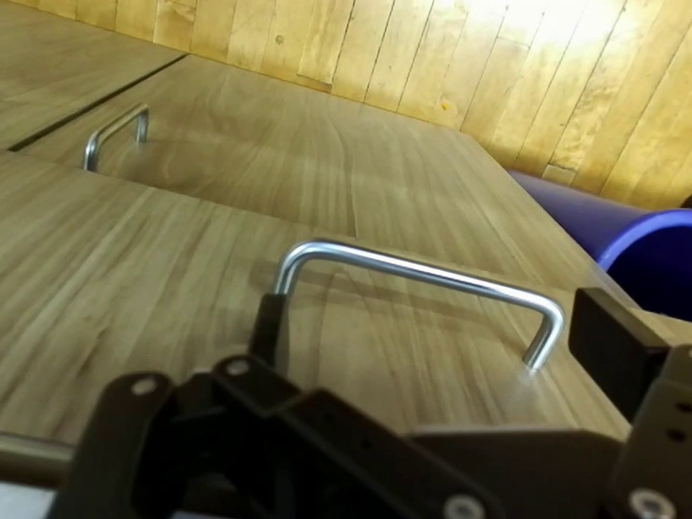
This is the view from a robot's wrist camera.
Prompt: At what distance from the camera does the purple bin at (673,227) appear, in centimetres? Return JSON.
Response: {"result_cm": 46.2}

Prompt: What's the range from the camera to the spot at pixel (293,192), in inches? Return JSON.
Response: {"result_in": 15.4}

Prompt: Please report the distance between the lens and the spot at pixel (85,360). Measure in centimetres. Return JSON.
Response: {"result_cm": 14.1}

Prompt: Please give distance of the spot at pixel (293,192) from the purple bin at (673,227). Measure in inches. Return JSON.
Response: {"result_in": 13.0}

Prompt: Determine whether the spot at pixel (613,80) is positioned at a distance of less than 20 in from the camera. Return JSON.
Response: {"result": false}

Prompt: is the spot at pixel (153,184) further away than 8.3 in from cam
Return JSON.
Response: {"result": true}

